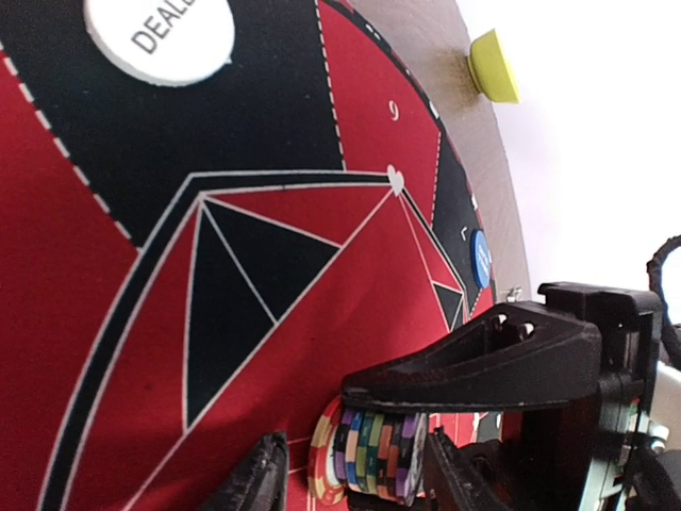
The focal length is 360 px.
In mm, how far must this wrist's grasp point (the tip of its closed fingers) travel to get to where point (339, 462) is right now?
13

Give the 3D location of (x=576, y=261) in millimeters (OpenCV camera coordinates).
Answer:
(429, -9, 591)

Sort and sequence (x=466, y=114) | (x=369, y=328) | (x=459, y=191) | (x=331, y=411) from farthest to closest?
(x=466, y=114)
(x=459, y=191)
(x=369, y=328)
(x=331, y=411)

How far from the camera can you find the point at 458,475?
6.7 cm

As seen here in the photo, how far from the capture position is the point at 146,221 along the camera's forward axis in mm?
72

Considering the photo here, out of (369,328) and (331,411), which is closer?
(331,411)

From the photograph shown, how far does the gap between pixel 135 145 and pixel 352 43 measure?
0.131 m

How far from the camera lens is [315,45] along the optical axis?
0.131 metres

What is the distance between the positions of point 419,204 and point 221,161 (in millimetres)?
130

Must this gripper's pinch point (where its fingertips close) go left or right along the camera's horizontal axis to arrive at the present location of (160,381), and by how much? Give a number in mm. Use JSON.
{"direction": "left", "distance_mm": 44}

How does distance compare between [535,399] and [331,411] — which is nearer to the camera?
[535,399]

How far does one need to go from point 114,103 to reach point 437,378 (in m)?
0.111

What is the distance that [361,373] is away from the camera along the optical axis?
0.385 ft

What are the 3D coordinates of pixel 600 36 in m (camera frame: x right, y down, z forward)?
(0.415, -0.380, 0.411)

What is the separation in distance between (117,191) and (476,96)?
1.485 feet

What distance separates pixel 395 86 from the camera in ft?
0.628

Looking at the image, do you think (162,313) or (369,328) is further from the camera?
(369,328)

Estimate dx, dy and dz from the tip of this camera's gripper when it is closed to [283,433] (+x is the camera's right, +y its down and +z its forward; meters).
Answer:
(-0.020, -0.004, 0.001)

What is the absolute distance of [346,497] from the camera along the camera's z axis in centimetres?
11.2

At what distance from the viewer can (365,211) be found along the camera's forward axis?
0.148 metres

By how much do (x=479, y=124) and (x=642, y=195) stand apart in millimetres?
373

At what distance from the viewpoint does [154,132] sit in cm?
7.4

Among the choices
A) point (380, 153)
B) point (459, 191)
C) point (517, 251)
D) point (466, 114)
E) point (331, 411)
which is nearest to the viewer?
point (331, 411)

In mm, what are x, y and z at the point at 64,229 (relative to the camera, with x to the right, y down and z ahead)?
(-57, -7, 55)

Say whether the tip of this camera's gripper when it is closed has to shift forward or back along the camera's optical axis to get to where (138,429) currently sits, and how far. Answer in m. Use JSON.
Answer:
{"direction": "back", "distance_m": 0.030}

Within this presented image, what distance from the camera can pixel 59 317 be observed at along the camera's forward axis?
0.053 meters

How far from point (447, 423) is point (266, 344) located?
6.16 inches
